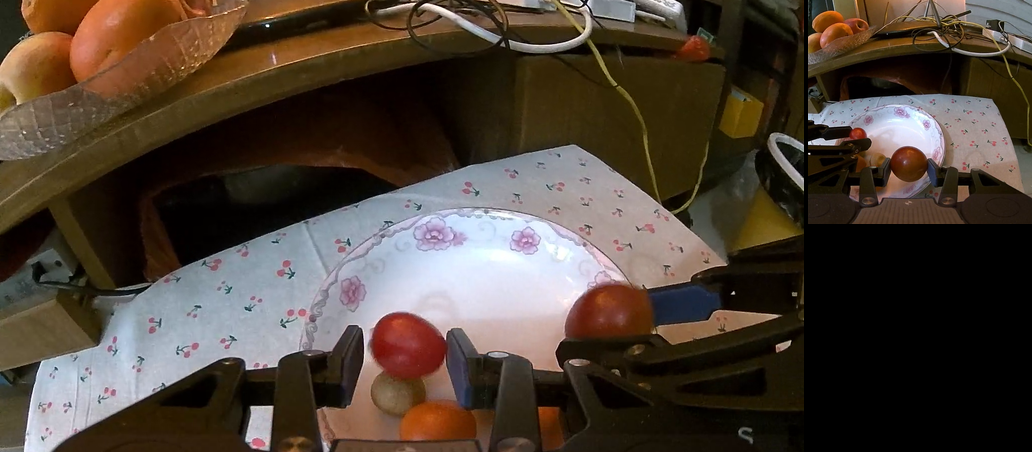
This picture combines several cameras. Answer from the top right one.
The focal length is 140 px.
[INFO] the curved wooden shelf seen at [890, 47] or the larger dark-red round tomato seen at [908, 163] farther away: the curved wooden shelf
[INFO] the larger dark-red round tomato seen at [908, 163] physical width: 3.7 centimetres
